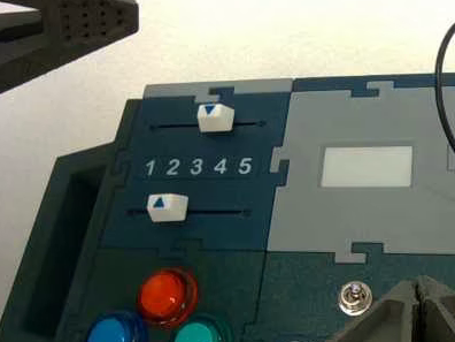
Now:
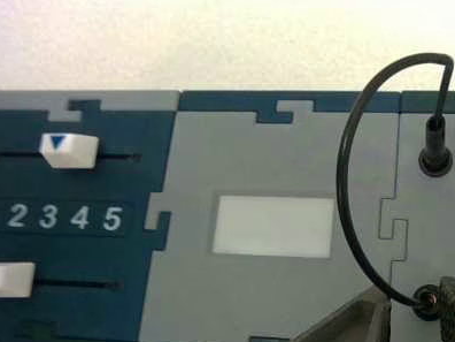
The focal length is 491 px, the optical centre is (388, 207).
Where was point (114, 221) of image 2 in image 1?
[246, 167]
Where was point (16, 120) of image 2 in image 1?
[171, 102]
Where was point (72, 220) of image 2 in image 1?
[215, 168]
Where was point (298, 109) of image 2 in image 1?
[382, 87]
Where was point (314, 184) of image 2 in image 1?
[396, 136]
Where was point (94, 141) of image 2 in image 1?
[232, 111]
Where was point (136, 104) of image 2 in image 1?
[260, 88]
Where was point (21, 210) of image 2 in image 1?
[176, 163]
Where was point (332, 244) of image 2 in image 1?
[412, 177]
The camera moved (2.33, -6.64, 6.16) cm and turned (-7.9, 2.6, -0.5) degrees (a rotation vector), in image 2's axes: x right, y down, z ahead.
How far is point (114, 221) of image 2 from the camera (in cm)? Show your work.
In image 1: (246, 167)
Lens distortion: small
Without the rotation = (246, 167) rotated by (7.9, -2.6, 0.5) degrees = (219, 95)
Shift in y = 95 − 221 = -126 px
Pixels from centre = 95 − 207 = -112 px
Depth = (focal length × move down − pixels from centre × move ahead) / shift = (491 × (-6.64) − (-112) × 6.16) / (-126) = (-3260.24 − (-689.92)) / (-126) = -2570.32 / (-126) = 20.4 cm
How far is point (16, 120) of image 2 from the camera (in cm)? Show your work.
In image 1: (171, 102)
Lens distortion: too large to triangulate
Estimated depth ≈ 22.2 cm
